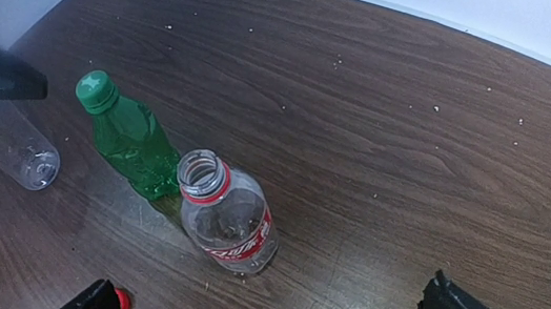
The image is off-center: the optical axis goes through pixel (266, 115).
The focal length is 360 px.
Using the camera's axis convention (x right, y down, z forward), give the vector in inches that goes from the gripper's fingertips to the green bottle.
(-4.5, -1.4, 7.5)

